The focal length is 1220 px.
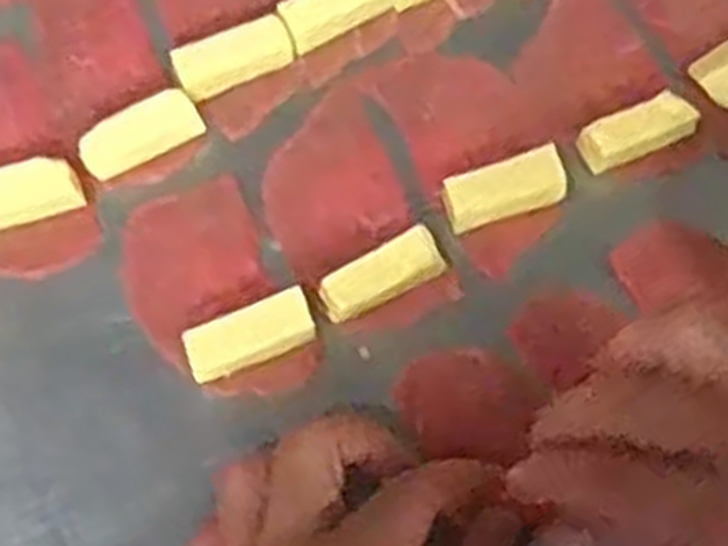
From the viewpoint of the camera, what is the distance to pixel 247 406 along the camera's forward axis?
1.518 feet

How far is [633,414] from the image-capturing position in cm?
37.6

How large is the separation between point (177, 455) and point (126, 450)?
19 mm

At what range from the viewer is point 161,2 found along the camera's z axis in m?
0.523

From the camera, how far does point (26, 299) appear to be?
47.9 cm

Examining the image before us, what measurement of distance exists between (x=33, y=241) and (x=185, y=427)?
0.098 m

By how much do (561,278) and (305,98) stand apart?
13.1cm

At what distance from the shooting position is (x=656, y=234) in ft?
1.586

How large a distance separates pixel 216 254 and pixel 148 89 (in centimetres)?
8.3

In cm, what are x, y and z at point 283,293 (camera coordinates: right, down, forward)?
(-3.0, 0.8, 46.7)

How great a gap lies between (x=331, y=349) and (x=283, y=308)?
0.079 ft

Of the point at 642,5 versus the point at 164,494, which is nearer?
the point at 164,494

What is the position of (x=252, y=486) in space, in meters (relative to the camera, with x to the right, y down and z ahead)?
(-0.037, 0.071, 0.410)

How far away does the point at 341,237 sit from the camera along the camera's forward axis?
1.606 ft

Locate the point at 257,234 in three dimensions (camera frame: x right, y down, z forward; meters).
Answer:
(-0.042, -0.015, 0.491)

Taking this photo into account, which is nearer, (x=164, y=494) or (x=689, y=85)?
(x=164, y=494)

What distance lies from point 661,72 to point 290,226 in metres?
0.169

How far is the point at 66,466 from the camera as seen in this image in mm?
457

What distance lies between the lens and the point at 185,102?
501mm

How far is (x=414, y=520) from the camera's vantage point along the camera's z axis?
0.395m

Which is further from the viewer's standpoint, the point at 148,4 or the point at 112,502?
the point at 148,4
